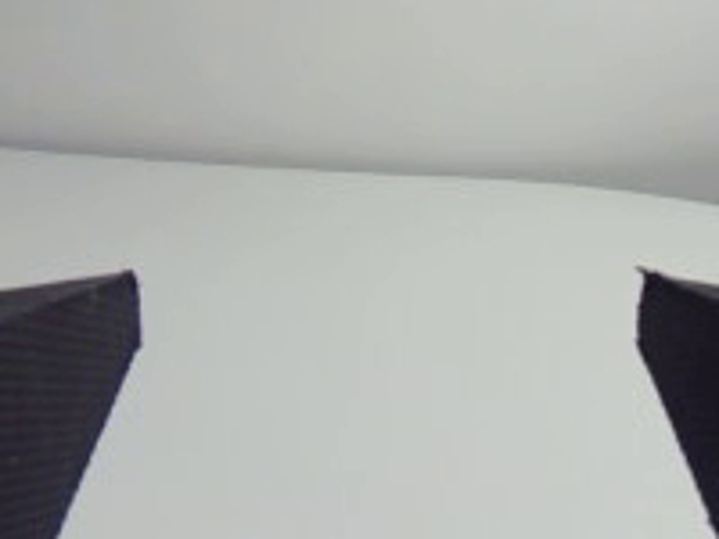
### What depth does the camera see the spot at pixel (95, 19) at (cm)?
I'd estimate 74.7 cm.

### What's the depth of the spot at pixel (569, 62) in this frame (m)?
0.757 m from the camera.

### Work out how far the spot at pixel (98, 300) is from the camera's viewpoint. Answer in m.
It's about 0.102 m away.

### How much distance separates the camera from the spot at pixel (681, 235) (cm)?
Estimated at 65.9 cm.

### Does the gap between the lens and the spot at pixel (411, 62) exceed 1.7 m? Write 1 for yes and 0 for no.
0

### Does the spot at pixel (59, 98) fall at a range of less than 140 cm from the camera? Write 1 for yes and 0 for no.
1

